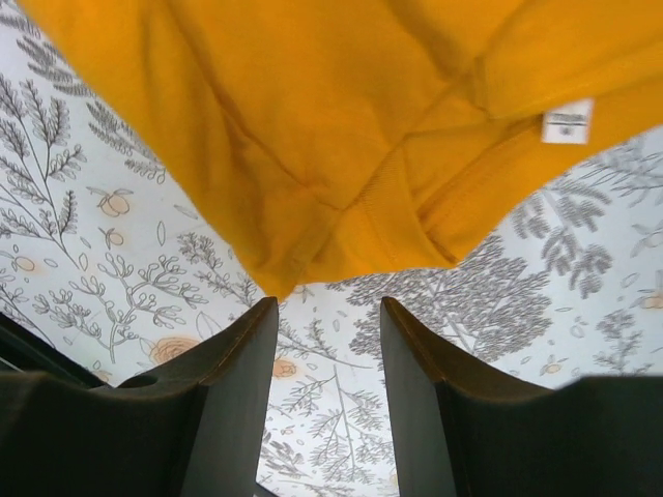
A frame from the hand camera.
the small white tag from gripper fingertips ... 105 millimetres
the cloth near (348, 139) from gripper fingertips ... 60 millimetres
